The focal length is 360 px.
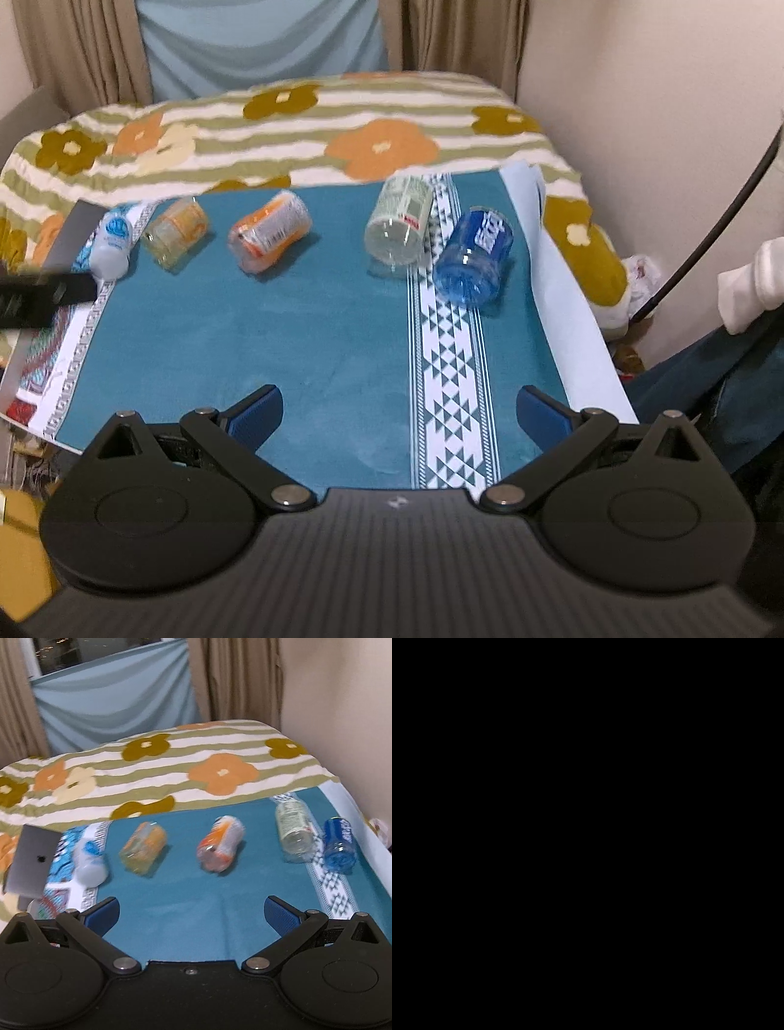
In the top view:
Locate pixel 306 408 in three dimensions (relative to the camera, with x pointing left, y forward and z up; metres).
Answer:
(0.078, 0.302, -0.093)

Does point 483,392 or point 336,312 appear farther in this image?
point 336,312

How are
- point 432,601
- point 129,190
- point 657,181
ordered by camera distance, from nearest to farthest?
1. point 432,601
2. point 657,181
3. point 129,190

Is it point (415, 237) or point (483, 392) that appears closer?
point (483, 392)

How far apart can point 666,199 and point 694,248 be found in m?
0.131

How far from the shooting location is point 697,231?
21.62 inches

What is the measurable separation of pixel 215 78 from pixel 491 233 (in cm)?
166.3

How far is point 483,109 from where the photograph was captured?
1.015 metres

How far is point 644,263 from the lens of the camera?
28.32 inches

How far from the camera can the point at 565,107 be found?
0.973m

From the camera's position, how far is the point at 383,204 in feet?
1.222

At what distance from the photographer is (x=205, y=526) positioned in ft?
0.142

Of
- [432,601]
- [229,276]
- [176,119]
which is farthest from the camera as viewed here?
[176,119]

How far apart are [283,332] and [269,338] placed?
1.6 centimetres

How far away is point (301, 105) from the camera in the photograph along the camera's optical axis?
100.9 centimetres

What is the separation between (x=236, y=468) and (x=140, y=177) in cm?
116.9

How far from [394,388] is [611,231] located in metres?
0.860

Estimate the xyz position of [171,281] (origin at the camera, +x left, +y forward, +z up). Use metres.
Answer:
(0.278, 0.388, 0.023)

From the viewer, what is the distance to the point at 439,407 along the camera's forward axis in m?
0.304

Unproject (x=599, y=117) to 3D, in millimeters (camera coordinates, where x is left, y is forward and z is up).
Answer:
(-568, 812, 513)

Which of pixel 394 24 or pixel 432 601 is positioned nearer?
pixel 432 601

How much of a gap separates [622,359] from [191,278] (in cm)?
88.7

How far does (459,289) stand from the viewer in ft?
1.142
